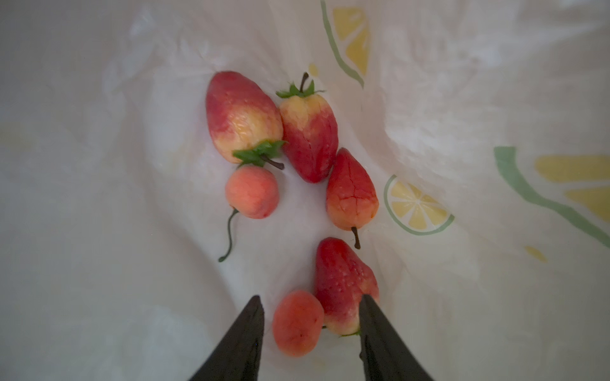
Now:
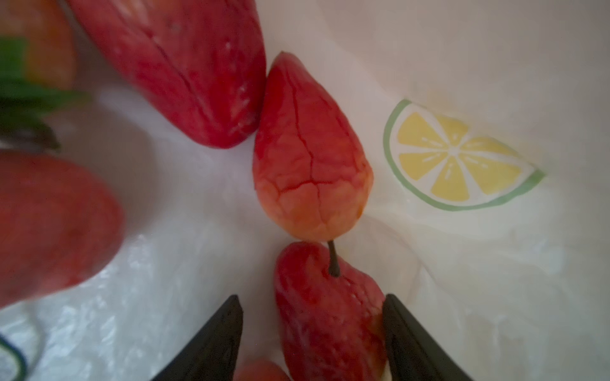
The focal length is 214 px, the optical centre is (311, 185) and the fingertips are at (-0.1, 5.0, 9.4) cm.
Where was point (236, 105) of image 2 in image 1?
[323, 166]
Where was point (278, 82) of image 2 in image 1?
[341, 159]
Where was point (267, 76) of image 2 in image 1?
[336, 156]
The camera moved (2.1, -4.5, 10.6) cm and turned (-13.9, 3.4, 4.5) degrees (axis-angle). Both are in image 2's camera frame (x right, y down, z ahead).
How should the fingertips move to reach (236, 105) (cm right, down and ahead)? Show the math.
Match in image 1: (323, 166)
Lens distortion: small
Without the rotation = (323, 166) rotated by (13.9, -3.4, -4.5) degrees = (307, 111)
Disparity in x = 307 - 236 = 71 px
Pixels from centre = 307 - 311 = -4 px
Depth = (focal length * move right - pixels from centre * move ahead) / disparity = (214 * 2.1 - (-4) * 10.6) / 71 = (449.4 - (-42.4)) / 71 = 491.8 / 71 = 6.9 cm
Right of the camera: about -2.4 cm
Down from the camera: about -2.4 cm
Offset = (right, down, depth) - fingertips = (-2.4, -2.4, 6.9) - (-0.1, 5.0, 9.4) = (-2.3, -7.4, -2.5) cm
Between the fingers? no
